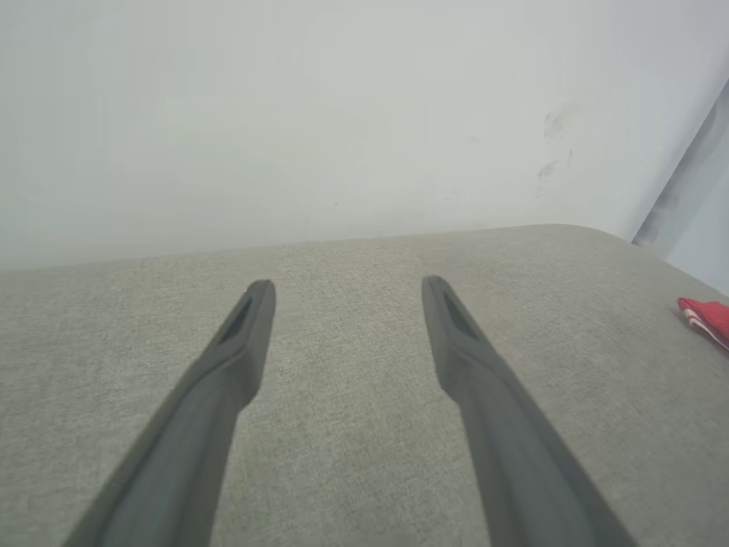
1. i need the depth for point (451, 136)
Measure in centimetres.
57.7
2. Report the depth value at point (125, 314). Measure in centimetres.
24.9
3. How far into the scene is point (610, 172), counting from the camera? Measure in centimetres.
78.7
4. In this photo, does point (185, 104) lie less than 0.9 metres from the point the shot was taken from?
Yes.
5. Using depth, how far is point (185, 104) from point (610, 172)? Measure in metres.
0.823
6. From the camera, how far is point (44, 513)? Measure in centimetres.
14.5
